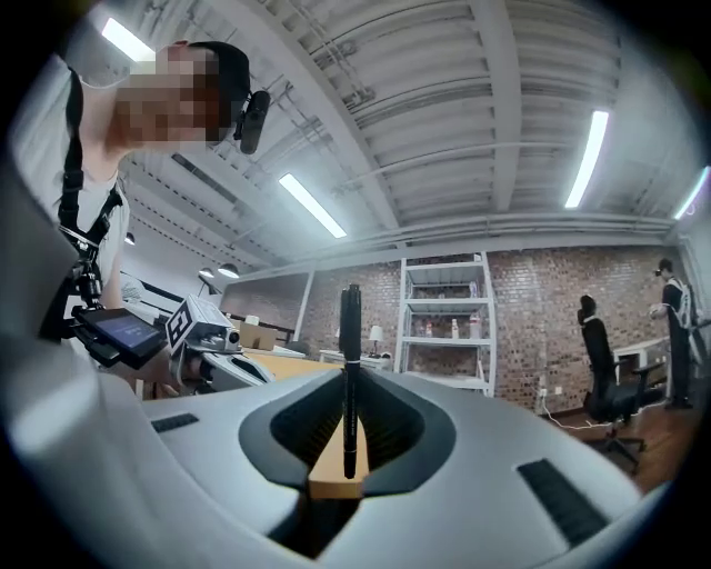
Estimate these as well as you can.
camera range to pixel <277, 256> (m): 4.36
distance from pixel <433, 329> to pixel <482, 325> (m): 0.64
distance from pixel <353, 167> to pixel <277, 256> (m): 3.53
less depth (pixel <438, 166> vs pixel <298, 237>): pixel <438, 166>
